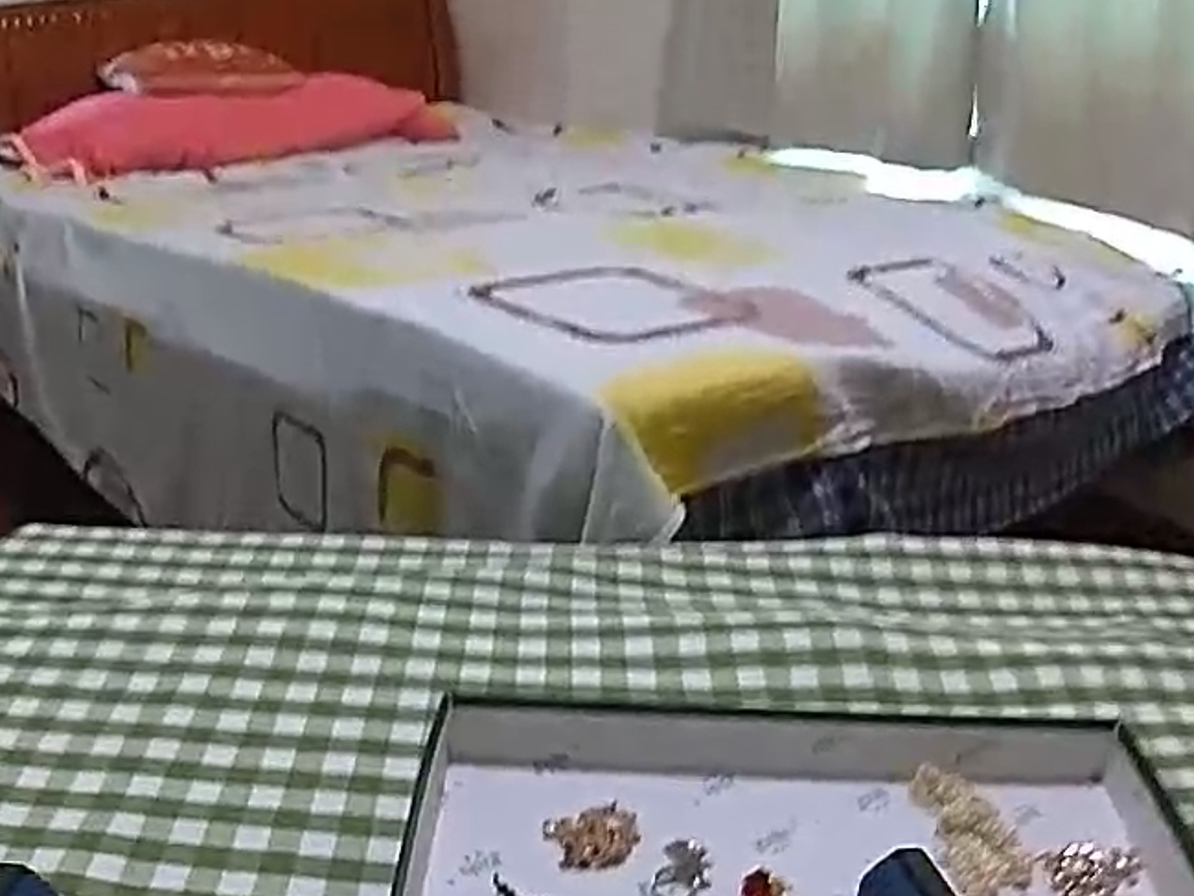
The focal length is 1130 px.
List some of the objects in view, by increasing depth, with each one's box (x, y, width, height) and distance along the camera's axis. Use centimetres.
- gold brooch: [543, 800, 97, 72]; 46.1 cm
- pink pillow: [15, 74, 441, 106]; 206.1 cm

